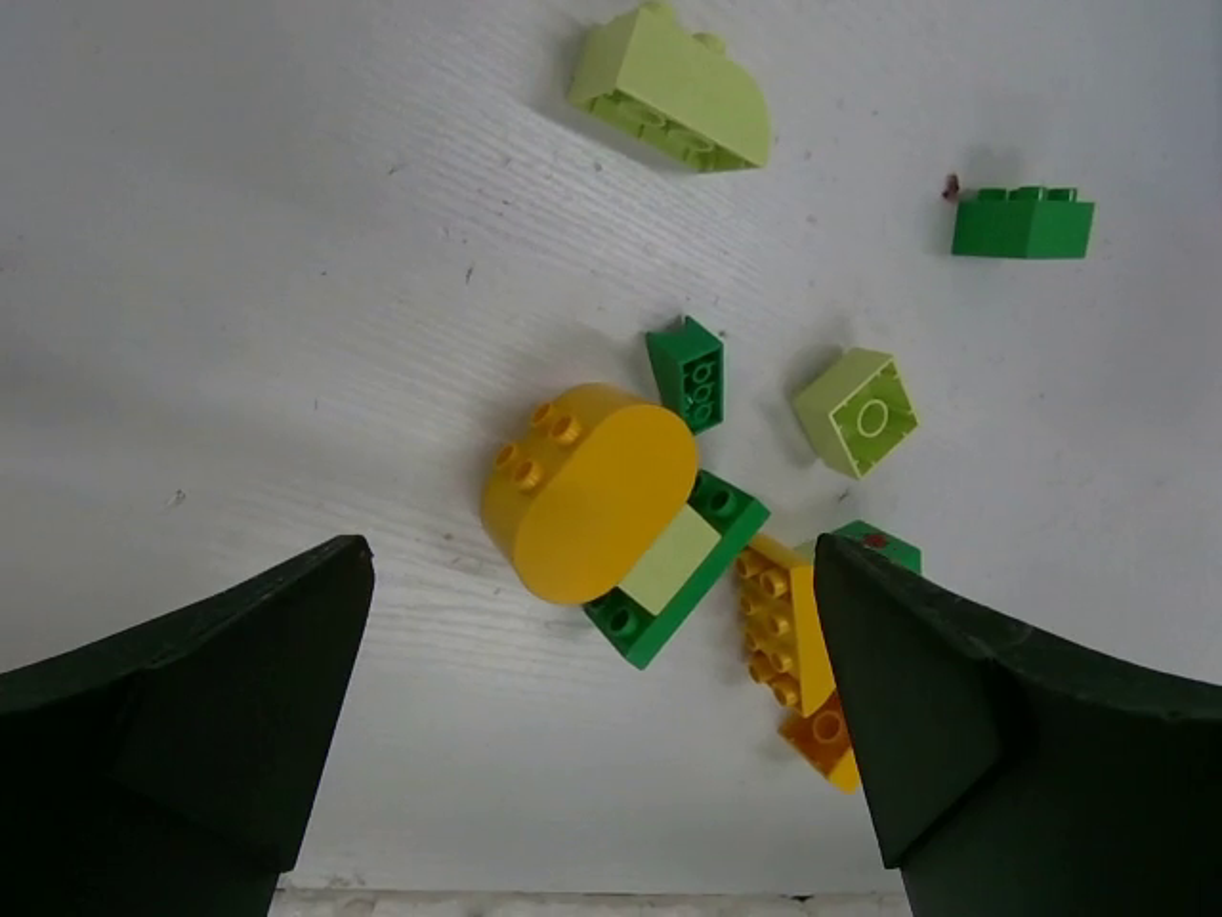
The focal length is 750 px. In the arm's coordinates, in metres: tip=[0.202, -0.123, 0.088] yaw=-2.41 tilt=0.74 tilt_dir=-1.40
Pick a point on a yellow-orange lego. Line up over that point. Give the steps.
Yellow-orange lego: at (600, 472)
Spot straight below the gripper: (476, 457)
Error right in the picture ≈ 0.025 m
Error up in the picture ≈ 0.001 m
Picture right, in the arm's axes = (cos(yaw), sin(yaw)) = (cos(-2.41), sin(-2.41)) = (-0.744, -0.668)
Picture up, in the arm's axes = (-sin(yaw), cos(yaw)) = (0.668, -0.744)
Move = error right × picture right + error up × picture up = 0.025 × (-0.744, -0.668) + 0.001 × (0.668, -0.744) = (-0.018, -0.017) m
New position = tip + move = (0.202, -0.123) + (-0.018, -0.017) = (0.184, -0.140) m
Distance to move = √((-0.018)² + (-0.017)²) = 0.025 m
Already lined up (within 0.02 m)? 0.025 ≥ 0.02, so no
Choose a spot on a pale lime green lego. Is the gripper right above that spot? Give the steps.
Pale lime green lego: at (655, 81)
Spot straight below the gripper: (476, 457)
Error right in the picture ≈ 0.039 m
Error up in the picture ≈ 0.097 m
Picture right, in the arm's axes = (cos(yaw), sin(yaw)) = (cos(-2.41), sin(-2.41)) = (-0.744, -0.668)
Picture up, in the arm's axes = (-sin(yaw), cos(yaw)) = (0.668, -0.744)
Move = error right × picture right + error up × picture up = 0.039 × (-0.744, -0.668) + 0.097 × (0.668, -0.744) = (0.036, -0.098) m
New position = tip + move = (0.202, -0.123) + (0.036, -0.098) = (0.238, -0.221) m
Distance to move = √(0.036² + (-0.098)²) = 0.104 m
Lined up (within 0.02 m)? 0.104 ≥ 0.02, so no
